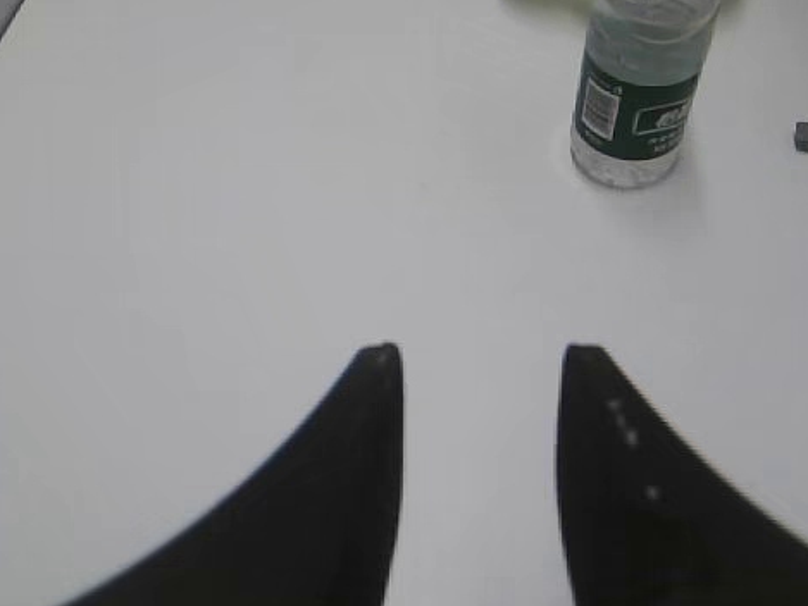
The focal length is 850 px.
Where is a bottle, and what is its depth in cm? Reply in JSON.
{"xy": [653, 16], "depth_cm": 37.5}
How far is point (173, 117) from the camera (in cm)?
49.0
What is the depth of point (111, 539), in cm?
33.5
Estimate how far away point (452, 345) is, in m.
0.391
